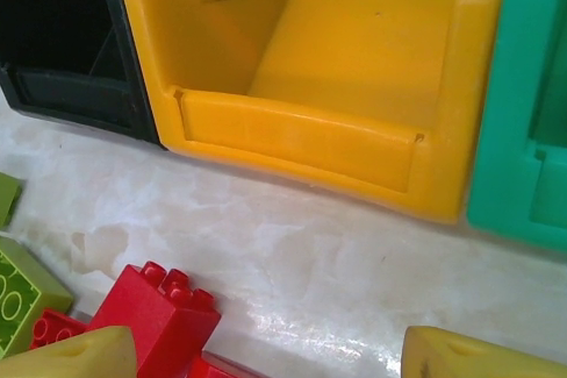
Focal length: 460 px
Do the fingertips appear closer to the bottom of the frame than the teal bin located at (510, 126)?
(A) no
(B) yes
B
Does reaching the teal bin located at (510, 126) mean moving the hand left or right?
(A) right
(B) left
A
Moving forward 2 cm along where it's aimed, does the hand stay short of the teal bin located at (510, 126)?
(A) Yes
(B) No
A
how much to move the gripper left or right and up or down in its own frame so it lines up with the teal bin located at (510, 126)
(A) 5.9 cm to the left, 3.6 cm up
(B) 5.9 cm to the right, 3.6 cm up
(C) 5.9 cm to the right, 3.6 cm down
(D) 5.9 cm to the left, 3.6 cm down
B
